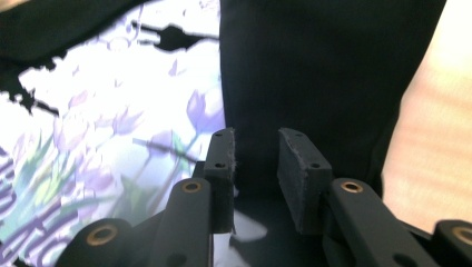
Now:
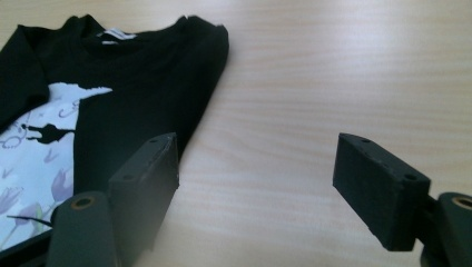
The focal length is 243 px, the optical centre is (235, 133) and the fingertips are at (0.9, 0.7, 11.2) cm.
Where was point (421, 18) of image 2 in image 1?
out of view
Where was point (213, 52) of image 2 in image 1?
out of view
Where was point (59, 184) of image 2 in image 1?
[197, 109]
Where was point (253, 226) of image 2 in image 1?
out of view
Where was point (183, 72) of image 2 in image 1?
out of view
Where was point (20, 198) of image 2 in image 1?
[146, 119]
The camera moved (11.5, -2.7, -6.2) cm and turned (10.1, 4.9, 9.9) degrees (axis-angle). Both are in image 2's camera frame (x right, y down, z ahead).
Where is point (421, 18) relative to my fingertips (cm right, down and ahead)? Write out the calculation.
Match in image 1: out of view, so can't triangulate
Depth by eye ≈ 23.2 cm
Right of the camera ≈ 17.9 cm
Down from the camera ≈ -11.1 cm
Offset = (right, down, depth) − fingertips = (17.9, -11.1, 23.2) − (0.9, 0.7, 11.2) = (17.0, -11.8, 12.0) cm
Between the fingers? no
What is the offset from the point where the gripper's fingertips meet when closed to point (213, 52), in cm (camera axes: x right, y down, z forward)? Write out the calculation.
Match in image 1: out of view, so can't triangulate
Depth by eye ≈ 24.0 cm
Right of the camera = (x − centre x) × depth ÷ focal length = (213 − 235) × 24.0 ÷ 243 = -2.2 cm
Down from the camera = (y − centre y) × depth ÷ focal length = (52 − 133) × 24.0 ÷ 243 = -8.0 cm
Offset = (right, down, depth) − fingertips = (-2.2, -8.0, 24.0) − (0.9, 0.7, 11.2) = (-3.1, -8.7, 12.8) cm
Between the fingers? no
